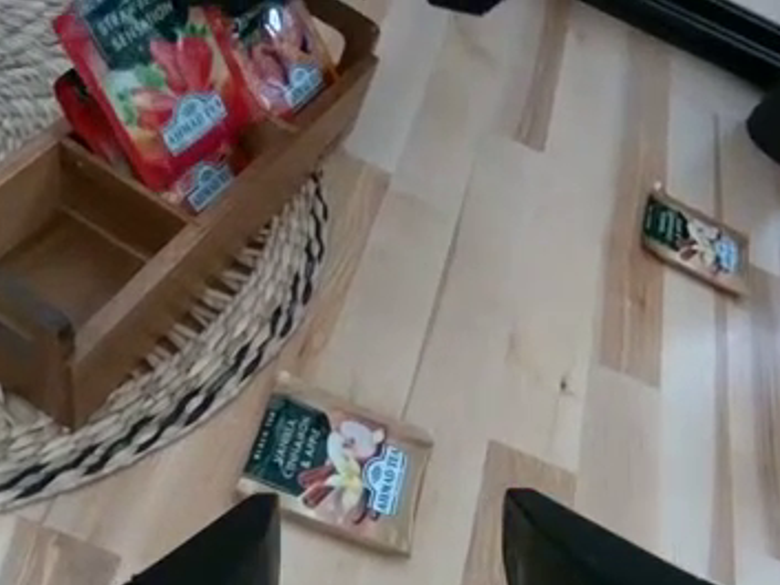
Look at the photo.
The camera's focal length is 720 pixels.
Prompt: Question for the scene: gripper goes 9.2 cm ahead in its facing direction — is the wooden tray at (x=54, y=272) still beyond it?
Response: Yes

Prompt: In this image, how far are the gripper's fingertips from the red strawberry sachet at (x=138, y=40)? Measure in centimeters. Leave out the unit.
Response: 25.3

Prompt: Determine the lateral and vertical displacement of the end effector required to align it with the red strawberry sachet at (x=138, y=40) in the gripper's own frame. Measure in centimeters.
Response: left by 8.8, up by 9.4

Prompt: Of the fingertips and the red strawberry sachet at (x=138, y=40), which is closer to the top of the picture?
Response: The red strawberry sachet at (x=138, y=40)

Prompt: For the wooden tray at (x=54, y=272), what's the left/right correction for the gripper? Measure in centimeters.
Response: left by 12.7

